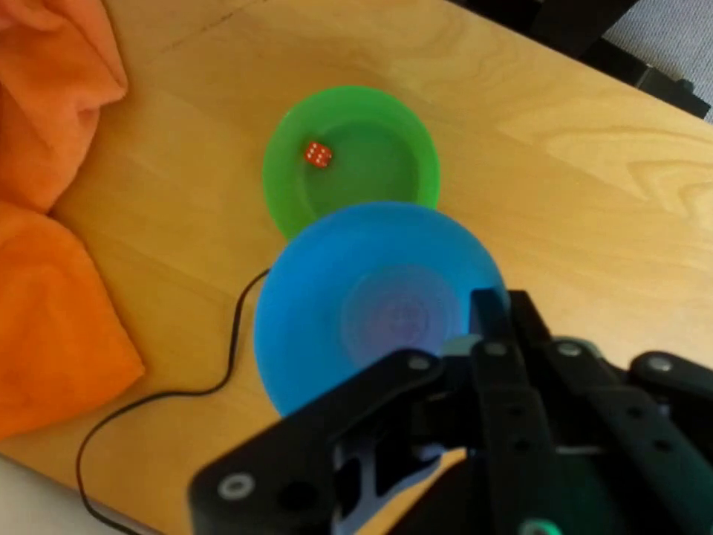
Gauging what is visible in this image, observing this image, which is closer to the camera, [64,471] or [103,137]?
[103,137]

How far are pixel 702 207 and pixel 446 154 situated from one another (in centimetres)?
18.6

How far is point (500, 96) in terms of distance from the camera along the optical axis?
38.5 cm

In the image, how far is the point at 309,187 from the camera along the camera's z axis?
1.353 ft

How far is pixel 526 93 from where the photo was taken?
1.253 feet

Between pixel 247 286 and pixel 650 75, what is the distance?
35.76 inches

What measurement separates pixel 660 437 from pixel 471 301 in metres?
0.077

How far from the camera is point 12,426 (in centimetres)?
44.5

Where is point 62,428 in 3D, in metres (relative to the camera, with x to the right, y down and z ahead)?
(-0.246, 0.136, 0.479)

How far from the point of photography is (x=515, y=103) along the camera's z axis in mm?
384

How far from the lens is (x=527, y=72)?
1.246ft

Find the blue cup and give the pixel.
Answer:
[306,319]

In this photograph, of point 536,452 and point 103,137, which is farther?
point 103,137

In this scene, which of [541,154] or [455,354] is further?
[541,154]

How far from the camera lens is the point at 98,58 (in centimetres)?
41.1

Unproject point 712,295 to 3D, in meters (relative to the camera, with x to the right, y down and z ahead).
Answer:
(0.259, 0.020, 0.378)

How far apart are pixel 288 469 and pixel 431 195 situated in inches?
11.38

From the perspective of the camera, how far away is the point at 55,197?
1.446 feet
